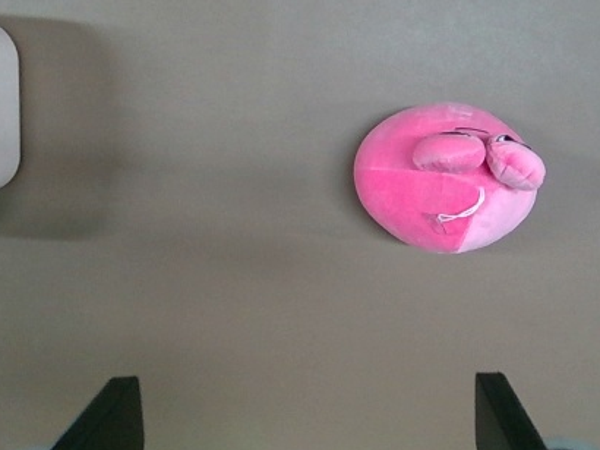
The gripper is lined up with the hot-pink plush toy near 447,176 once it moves 103 mm right and 21 mm up.
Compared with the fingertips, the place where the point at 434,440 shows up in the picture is lower.
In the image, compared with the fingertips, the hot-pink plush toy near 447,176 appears higher.
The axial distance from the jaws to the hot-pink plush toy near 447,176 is 348 mm.
